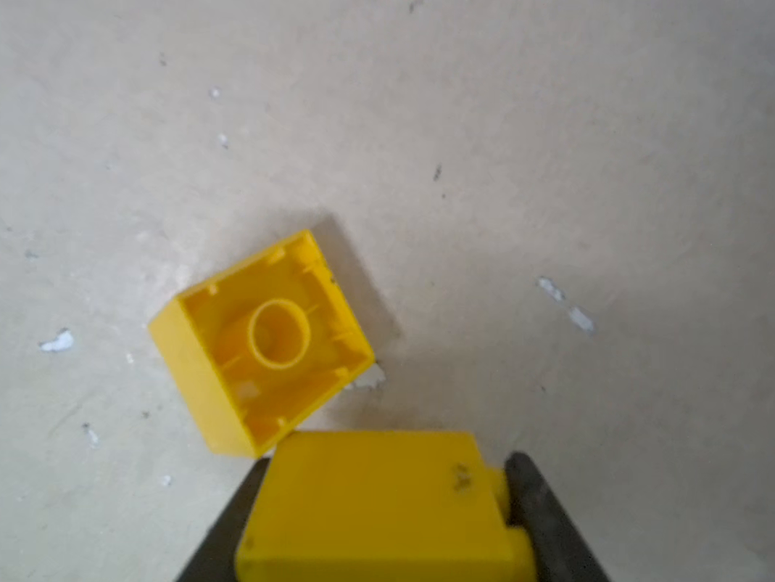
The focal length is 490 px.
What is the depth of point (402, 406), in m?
0.12
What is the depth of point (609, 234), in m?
0.11
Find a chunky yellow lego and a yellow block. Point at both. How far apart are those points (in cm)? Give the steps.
Chunky yellow lego: pixel (262, 345), depth ≈ 9.7 cm
Yellow block: pixel (383, 560), depth ≈ 6.6 cm
Offset across the image ≈ 3.1 cm
Depth offset = 9.7 - 6.6 = 3.1 cm
Total distance = sqrt(offset across the image^2 + depth offset^2) = sqrt(3.1^2 + 3.1^2) = 4.4 cm
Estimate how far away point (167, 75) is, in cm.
11.8
